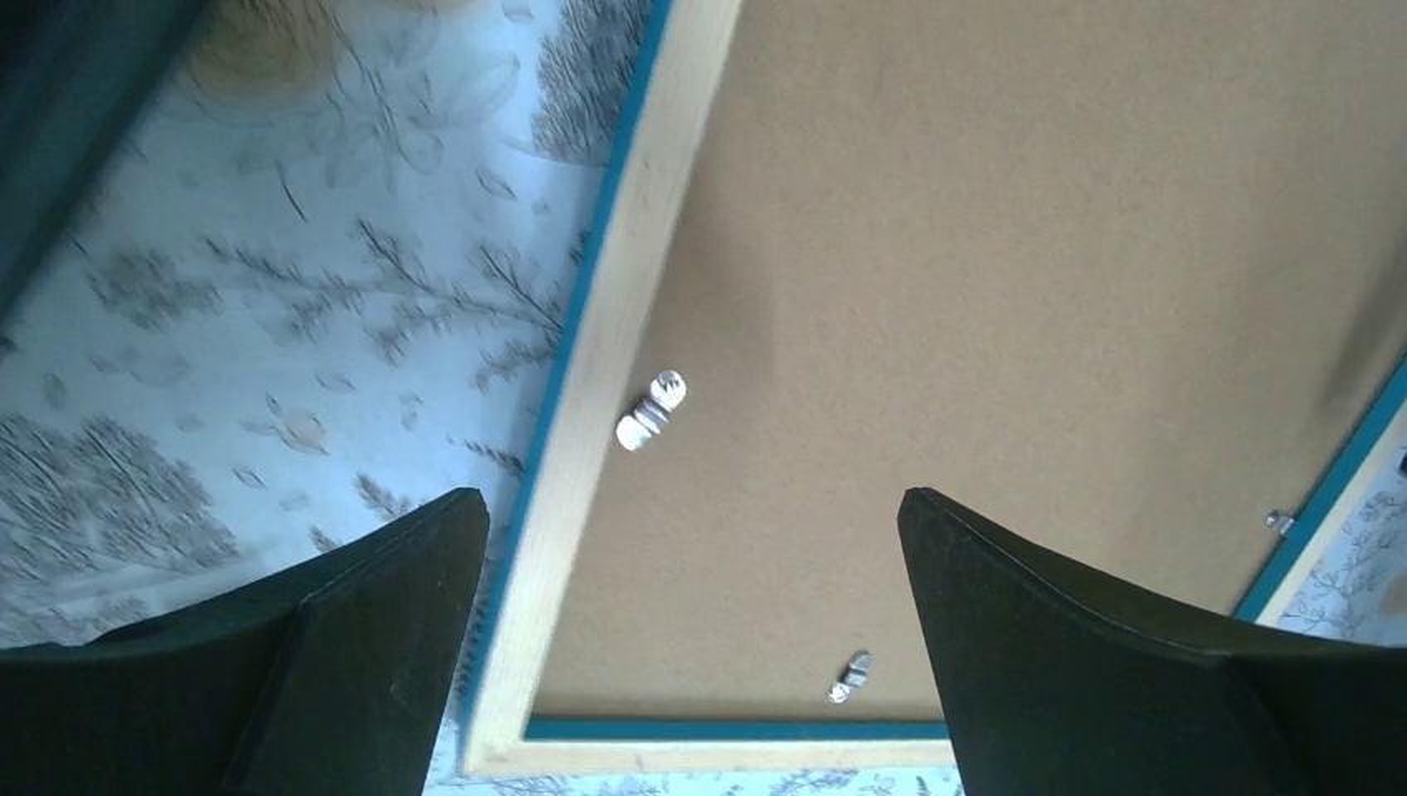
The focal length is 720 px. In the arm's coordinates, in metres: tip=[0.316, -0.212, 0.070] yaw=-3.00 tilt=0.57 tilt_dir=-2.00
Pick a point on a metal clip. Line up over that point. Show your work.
Metal clip: at (642, 423)
Spot straight below the gripper: (638, 406)
Error right in the picture ≈ 0.000 m
Error up in the picture ≈ -0.005 m
Picture right, in the arm's axes = (cos(yaw), sin(yaw)) = (cos(-3.00), sin(-3.00)) = (-0.990, -0.141)
Picture up, in the arm's axes = (-sin(yaw), cos(yaw)) = (0.141, -0.990)
Move = error right · picture right + error up · picture up = 0.000 · (-0.990, -0.141) + (-0.005) · (0.141, -0.990) = (-0.001, 0.005) m
Target = tip + move = (0.316, -0.212) + (-0.001, 0.005) = (0.315, -0.207) m
Distance to move = √((-0.001)² + 0.005²) = 0.005 m
Lined up before the move (within 0.02 m)? 0.005 < 0.02, so yes
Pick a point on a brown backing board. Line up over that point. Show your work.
Brown backing board: at (1032, 289)
Spot straight below the gripper: (638, 406)
Error right in the picture ≈ 0.122 m
Error up in the picture ≈ 0.024 m
Picture right, in the arm's axes = (cos(yaw), sin(yaw)) = (cos(-3.00), sin(-3.00)) = (-0.990, -0.141)
Picture up, in the arm's axes = (-sin(yaw), cos(yaw)) = (0.141, -0.990)
Move = error right · picture right + error up · picture up = 0.122 · (-0.990, -0.141) + 0.024 · (0.141, -0.990) = (-0.117, -0.041) m
Target = tip + move = (0.316, -0.212) + (-0.117, -0.041) = (0.199, -0.253) m
Distance to move = √((-0.117)² + (-0.041)²) = 0.124 m
Lined up before the move (within 0.02 m)? 0.124 ≥ 0.02, so no
